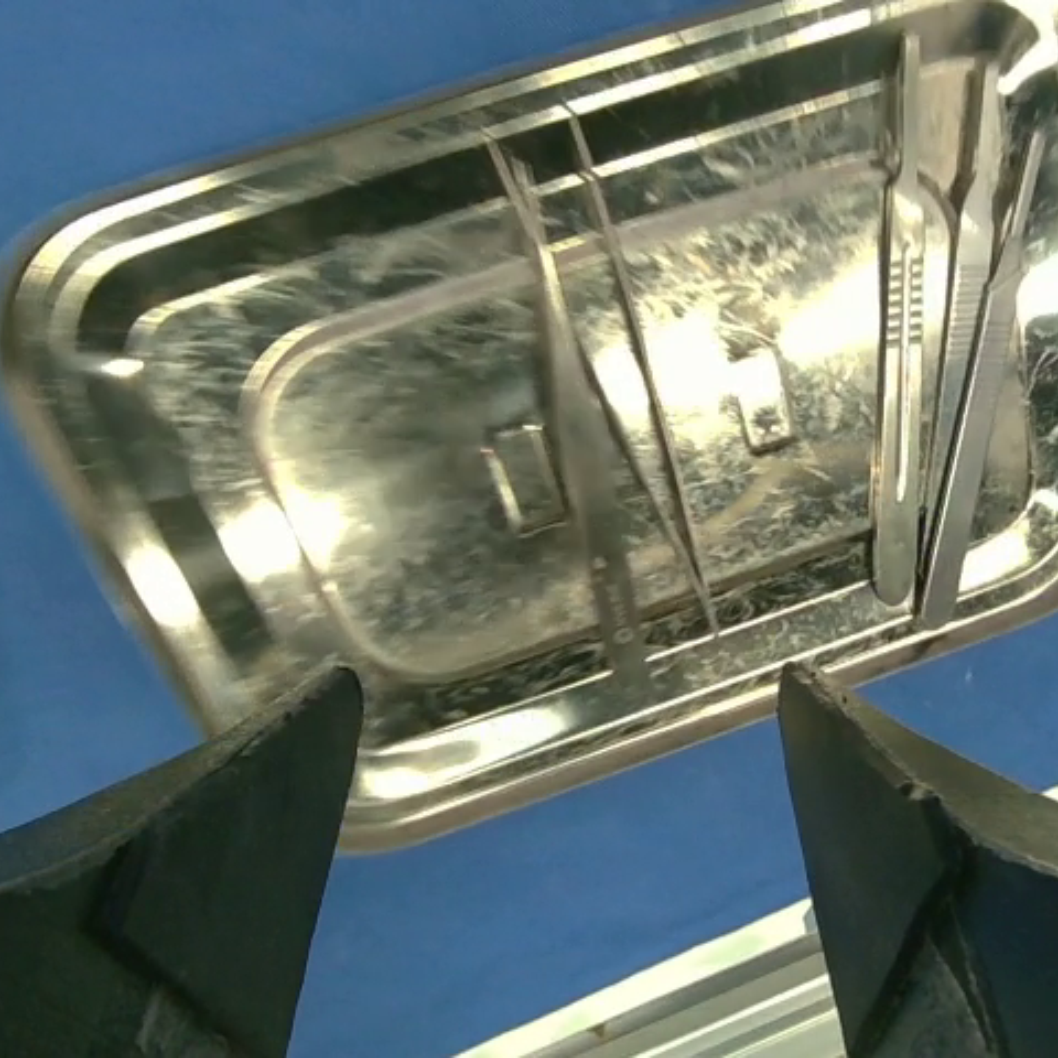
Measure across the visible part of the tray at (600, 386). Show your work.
Actual span ≈ 16.6 cm
Edges: (525, 75), (723, 727)
Span in pixels = sqrt((723 - 525)^2 + (727 - 75)^2) = 681 px
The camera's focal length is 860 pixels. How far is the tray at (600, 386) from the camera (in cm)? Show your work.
Depth = focal length * actual span / span in pixels = 860 * 16.6 / 681 = 21.0 cm
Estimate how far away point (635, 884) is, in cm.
25.8
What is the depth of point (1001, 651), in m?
0.249
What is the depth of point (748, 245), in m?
0.193
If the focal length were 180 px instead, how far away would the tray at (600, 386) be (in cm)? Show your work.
Depth = focal length * actual span / span in pixels = 180 * 16.6 / 681 = 4.4 cm
